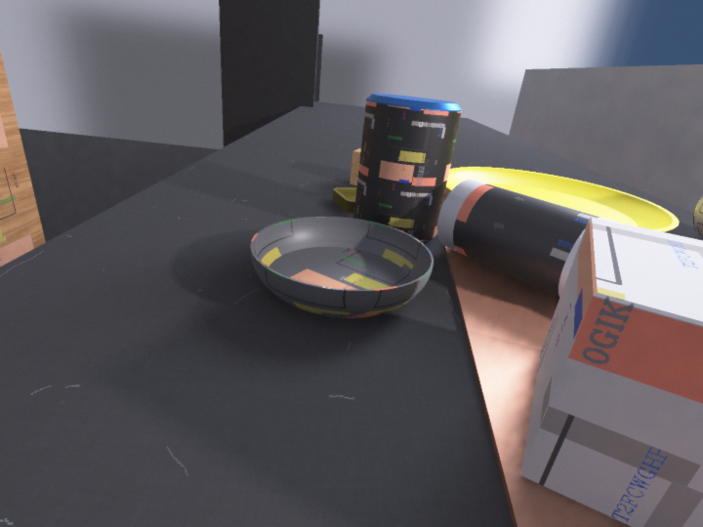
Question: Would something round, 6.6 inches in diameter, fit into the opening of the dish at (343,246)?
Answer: No.

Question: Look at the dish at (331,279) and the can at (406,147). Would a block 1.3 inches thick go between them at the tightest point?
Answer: No.

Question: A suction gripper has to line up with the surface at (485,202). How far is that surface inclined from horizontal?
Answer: Roughly 42 deg.

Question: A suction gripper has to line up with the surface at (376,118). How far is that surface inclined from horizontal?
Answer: Roughly 90 deg.

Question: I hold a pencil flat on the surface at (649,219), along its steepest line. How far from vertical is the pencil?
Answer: Roughly 62 deg.

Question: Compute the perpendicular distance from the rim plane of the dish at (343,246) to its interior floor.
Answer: Roughly 0.8 inches.

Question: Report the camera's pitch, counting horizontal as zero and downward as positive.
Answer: Roughly 25 deg.

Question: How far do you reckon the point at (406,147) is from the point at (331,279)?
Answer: Roughly 4.5 inches.

